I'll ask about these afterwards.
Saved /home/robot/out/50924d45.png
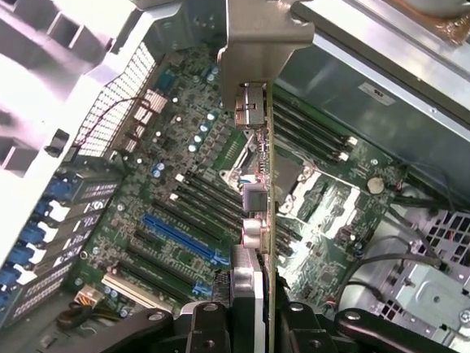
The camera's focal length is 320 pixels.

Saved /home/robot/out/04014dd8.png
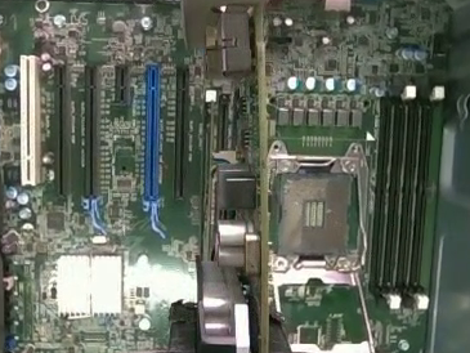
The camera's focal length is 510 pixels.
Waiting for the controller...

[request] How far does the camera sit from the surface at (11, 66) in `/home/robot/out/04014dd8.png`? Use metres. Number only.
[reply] 0.325
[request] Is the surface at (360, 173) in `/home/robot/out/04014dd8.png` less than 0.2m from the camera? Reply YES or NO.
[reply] NO
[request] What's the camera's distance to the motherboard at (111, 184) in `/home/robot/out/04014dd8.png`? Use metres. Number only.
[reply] 0.348
